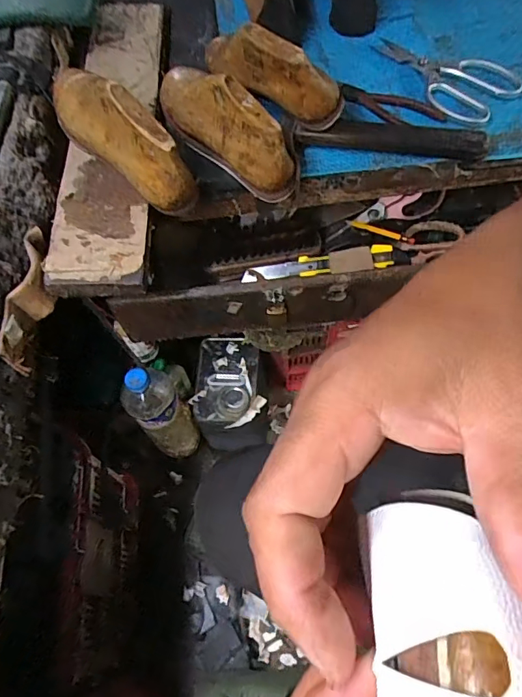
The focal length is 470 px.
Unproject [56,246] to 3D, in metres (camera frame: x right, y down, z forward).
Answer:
(-0.207, -0.104, 0.476)

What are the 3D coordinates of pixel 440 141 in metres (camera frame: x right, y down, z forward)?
(0.202, -0.233, 0.526)

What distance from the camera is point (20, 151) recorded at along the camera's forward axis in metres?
0.502

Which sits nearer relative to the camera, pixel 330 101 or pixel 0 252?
pixel 0 252

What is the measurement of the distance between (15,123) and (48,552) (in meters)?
0.512

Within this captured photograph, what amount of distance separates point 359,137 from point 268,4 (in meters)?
0.231

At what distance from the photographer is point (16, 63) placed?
0.525 m

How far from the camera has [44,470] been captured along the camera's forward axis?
64.4cm

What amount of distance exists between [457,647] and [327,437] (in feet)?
0.200

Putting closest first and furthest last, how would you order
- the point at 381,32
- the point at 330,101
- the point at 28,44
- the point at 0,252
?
1. the point at 0,252
2. the point at 330,101
3. the point at 28,44
4. the point at 381,32

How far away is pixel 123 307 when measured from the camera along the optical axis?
0.556 meters

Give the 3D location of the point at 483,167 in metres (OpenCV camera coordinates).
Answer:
(0.268, -0.218, 0.564)

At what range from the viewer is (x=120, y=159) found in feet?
1.595

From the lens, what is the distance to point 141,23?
662mm

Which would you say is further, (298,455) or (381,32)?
(381,32)

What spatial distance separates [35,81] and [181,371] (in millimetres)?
433

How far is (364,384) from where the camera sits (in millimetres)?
141

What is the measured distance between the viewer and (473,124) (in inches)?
22.22

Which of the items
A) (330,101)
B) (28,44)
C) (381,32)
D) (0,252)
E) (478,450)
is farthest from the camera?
(381,32)

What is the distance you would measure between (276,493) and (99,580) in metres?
0.795

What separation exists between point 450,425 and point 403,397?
0.053ft

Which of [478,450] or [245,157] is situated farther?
[245,157]

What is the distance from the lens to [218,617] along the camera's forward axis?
0.803 m
